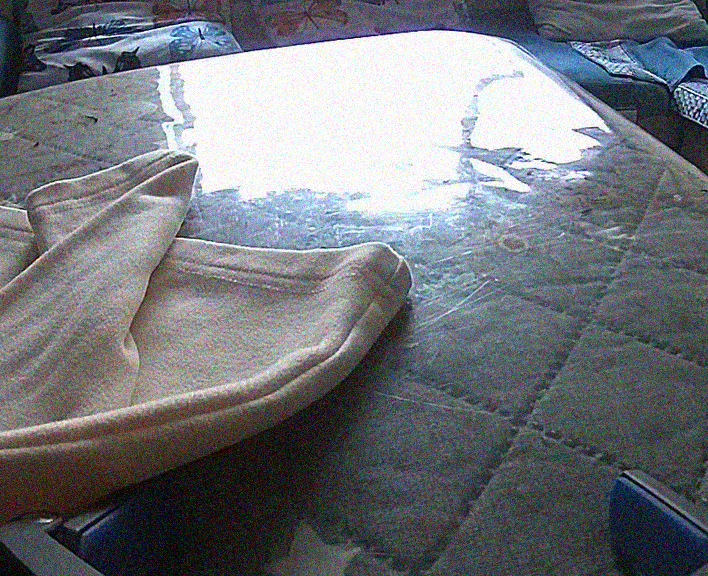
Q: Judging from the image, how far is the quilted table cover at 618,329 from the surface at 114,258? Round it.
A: 7 inches
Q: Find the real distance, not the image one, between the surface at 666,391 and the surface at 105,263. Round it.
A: 7 inches
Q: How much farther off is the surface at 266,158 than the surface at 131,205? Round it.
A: 3 inches
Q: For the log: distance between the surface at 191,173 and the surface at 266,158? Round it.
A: 2 inches
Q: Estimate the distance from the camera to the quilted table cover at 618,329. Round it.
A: 8 inches
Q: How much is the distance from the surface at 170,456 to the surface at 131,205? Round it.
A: 6 inches
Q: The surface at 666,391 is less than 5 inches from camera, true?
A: no
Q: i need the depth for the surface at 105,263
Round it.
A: 9 inches
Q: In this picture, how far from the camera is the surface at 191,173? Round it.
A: 11 inches
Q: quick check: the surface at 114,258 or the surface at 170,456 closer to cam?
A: the surface at 170,456
